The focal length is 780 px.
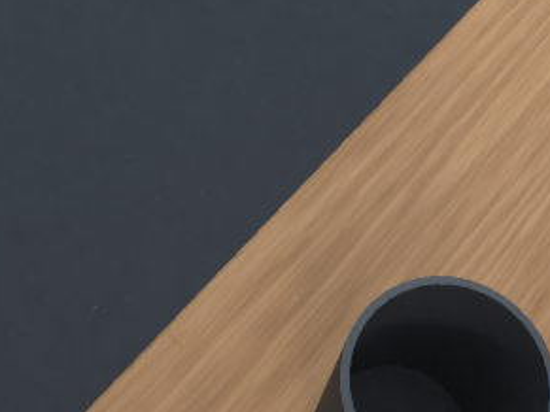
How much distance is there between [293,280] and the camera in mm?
372

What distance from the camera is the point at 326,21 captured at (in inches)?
56.91

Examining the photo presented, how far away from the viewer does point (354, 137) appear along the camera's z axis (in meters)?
0.41

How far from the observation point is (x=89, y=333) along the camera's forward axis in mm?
1151

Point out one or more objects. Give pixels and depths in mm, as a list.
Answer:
- mug (431,405): 343 mm
